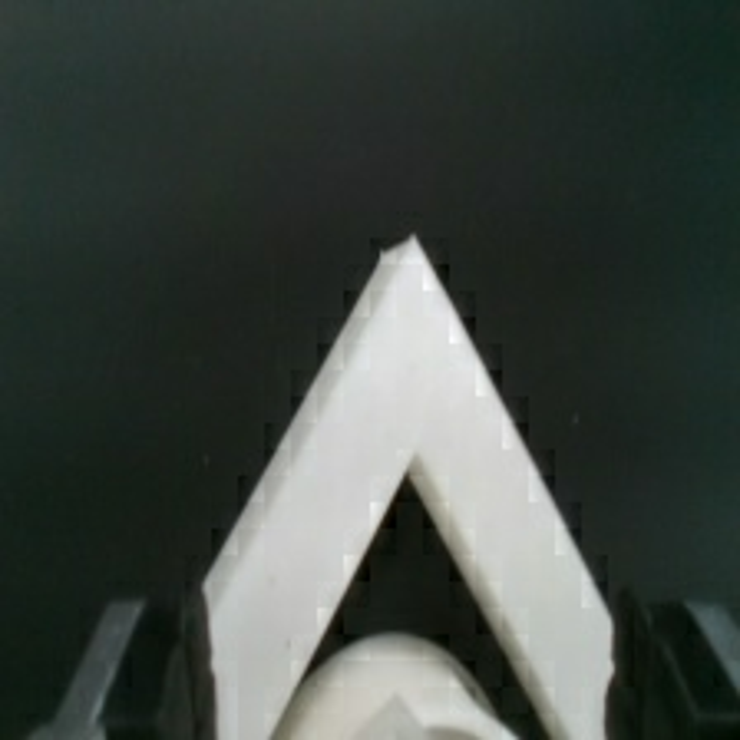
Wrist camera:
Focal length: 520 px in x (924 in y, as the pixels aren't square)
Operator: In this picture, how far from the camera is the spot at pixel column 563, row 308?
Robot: About 17.3 centimeters
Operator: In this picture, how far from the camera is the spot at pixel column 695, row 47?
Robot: About 18.5 centimeters
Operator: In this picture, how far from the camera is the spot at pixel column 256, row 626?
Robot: About 11.7 centimeters
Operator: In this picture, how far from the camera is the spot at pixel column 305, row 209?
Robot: About 15.0 centimeters
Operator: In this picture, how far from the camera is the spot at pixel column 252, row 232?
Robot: About 14.6 centimeters
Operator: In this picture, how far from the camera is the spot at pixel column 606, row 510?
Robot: About 17.9 centimeters
